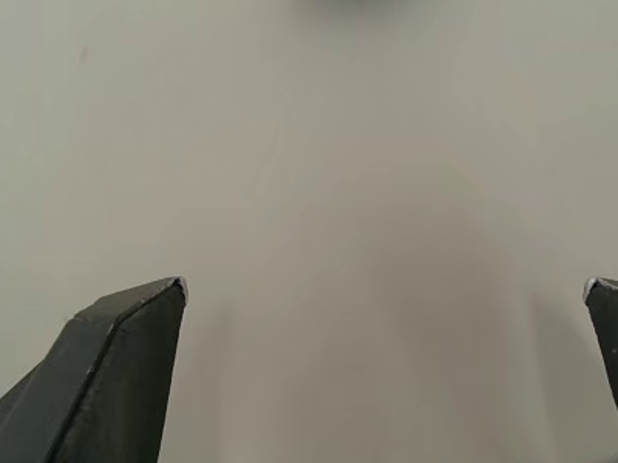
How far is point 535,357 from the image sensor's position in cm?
13.1

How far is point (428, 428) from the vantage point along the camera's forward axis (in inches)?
4.97

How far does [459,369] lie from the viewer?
0.13 m

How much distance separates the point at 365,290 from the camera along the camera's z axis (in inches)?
5.50

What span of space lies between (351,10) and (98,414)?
147mm

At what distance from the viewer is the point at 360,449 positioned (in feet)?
0.41

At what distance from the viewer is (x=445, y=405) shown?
12.8 cm

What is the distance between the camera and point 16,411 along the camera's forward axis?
0.06 meters

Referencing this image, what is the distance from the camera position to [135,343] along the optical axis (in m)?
0.08

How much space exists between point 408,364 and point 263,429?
34 millimetres

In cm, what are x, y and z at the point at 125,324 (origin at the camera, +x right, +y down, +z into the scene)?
(-2.3, 1.2, 7.7)

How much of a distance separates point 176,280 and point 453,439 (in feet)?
0.22

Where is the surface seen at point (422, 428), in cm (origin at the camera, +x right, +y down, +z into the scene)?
(2.4, 4.2, 12.6)

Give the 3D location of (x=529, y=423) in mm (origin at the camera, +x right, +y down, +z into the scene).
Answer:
(47, 41, 126)

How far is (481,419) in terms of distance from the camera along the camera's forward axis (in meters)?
0.13
